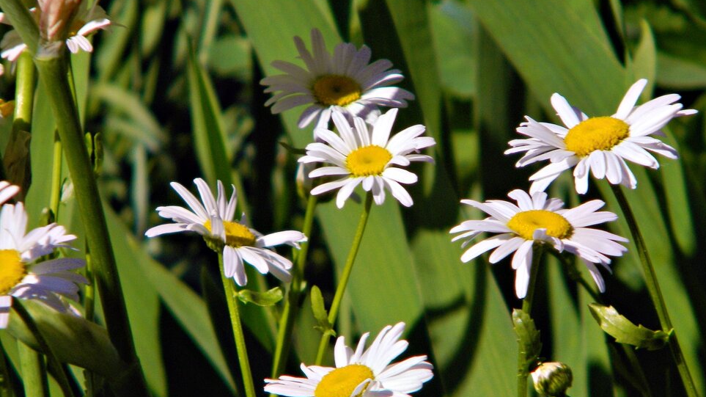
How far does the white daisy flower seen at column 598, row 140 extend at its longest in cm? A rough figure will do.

5 centimeters

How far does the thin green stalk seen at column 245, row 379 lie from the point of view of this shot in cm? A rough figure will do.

30 centimeters

